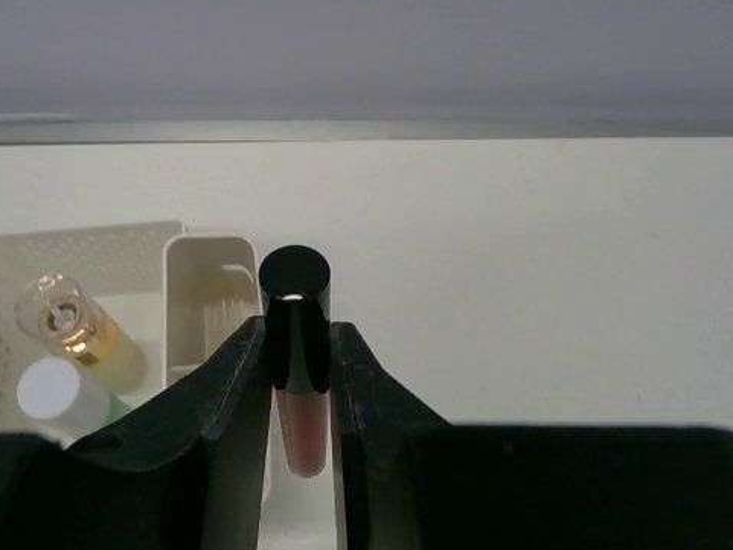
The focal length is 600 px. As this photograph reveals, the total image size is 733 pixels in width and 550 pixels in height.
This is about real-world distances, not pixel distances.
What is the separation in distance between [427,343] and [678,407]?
0.560 ft

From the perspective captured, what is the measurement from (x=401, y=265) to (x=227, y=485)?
36.7 centimetres

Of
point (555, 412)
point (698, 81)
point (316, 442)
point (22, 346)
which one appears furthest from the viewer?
point (698, 81)

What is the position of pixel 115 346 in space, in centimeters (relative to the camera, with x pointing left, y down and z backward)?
(14.7, 4.2, -33.7)

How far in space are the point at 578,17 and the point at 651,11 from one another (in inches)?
1.96

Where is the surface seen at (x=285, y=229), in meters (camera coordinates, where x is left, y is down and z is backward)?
(0.062, -0.035, -0.450)

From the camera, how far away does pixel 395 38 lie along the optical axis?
43.3cm

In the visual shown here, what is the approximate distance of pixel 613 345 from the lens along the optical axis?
1.396 ft

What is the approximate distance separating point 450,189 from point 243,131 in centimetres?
18.0

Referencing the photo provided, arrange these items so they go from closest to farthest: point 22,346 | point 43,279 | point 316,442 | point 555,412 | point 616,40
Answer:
point 316,442 → point 43,279 → point 22,346 → point 555,412 → point 616,40

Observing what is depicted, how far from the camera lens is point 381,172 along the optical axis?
47.6cm

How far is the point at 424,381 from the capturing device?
0.406 metres

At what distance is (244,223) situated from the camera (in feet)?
1.476

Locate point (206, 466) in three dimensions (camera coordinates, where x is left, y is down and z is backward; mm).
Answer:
(18, 21, -65)

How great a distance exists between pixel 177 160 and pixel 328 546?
30.7cm

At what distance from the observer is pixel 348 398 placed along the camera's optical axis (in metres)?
0.094

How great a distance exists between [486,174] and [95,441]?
44.0 centimetres

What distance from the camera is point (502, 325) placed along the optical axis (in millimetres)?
427

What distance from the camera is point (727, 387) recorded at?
0.417 meters

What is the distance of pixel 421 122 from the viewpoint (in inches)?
20.06

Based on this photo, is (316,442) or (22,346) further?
(22,346)

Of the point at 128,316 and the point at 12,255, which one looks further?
the point at 128,316
